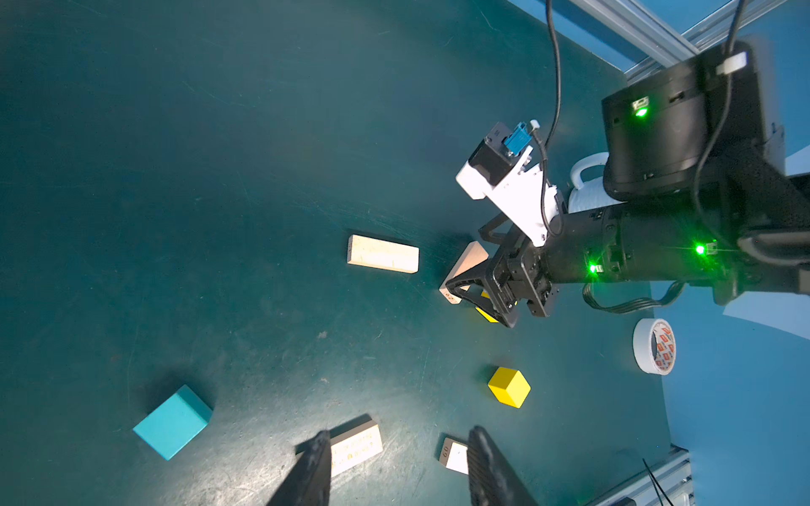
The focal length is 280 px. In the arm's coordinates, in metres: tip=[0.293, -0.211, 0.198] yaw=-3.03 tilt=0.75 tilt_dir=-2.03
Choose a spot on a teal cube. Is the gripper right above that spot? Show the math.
Teal cube: pixel (175, 422)
Where the gripper would land: (304, 368)
Offset right in the picture ≈ -0.087 m
Offset up in the picture ≈ -0.023 m
Picture right, in the arm's axes = (cos(yaw), sin(yaw)) = (cos(-3.03), sin(-3.03)) = (-0.994, -0.111)
Picture up, in the arm's axes = (-sin(yaw), cos(yaw)) = (0.111, -0.994)
Move = offset right * picture right + offset up * picture up = -0.087 * (-0.994, -0.111) + (-0.023) * (0.111, -0.994) = (0.084, 0.033) m
Goal = tip + move = (0.293, -0.211) + (0.084, 0.033) = (0.377, -0.178) m
Length of the move = sqrt(0.084^2 + 0.033^2) = 0.090 m
Lined up (within 0.02 m)? 0.090 >= 0.02, so no
